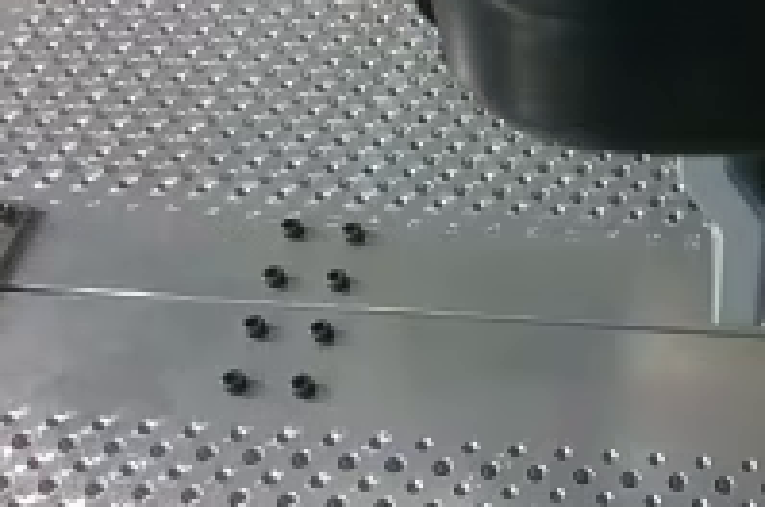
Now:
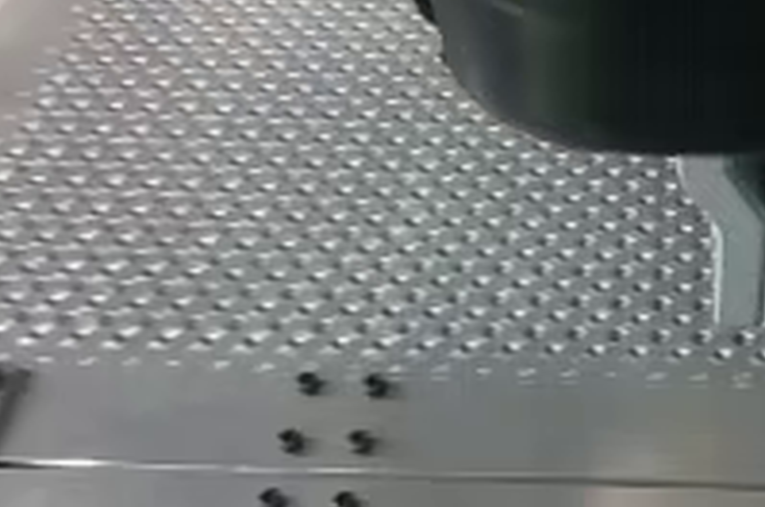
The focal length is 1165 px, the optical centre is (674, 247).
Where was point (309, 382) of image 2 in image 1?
[293, 228]
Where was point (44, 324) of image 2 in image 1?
[54, 171]
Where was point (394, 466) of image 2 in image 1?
[367, 303]
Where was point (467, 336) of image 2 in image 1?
[439, 193]
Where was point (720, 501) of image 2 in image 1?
[664, 341]
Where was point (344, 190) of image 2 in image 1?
[332, 61]
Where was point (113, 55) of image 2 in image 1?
out of view
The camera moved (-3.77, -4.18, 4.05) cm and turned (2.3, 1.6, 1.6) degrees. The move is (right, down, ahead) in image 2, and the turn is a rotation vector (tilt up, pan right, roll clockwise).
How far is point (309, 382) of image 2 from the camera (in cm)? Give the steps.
Same point in image 1: (293, 228)
Lens distortion: small
Without the rotation = (293, 228) rotated by (-2.3, -1.6, -1.6) degrees = (257, 286)
Parallax in y = 286 - 382 = -96 px
Pixels from centre = 286 - 247 = 39 px
Depth = (focal length * move down - pixels from centre * move ahead) / parallax = (1165 * (-4.18) - 39 * 4.05) / (-96) = (-4869.7 - 157.95) / (-96) = -5027.65 / (-96) = 52.4 cm
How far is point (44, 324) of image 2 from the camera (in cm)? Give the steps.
Same point in image 1: (54, 171)
Lens distortion: small
Without the rotation = (54, 171) rotated by (-2.3, -1.6, -1.6) degrees = (11, 235)
Parallax in y = 235 - 324 = -89 px
Pixels from centre = 235 - 247 = -12 px
Depth = (focal length * move down - pixels from centre * move ahead) / parallax = (1165 * (-4.18) - (-12) * 4.05) / (-89) = (-4869.7 - (-48.6)) / (-89) = -4821.1 / (-89) = 54.2 cm
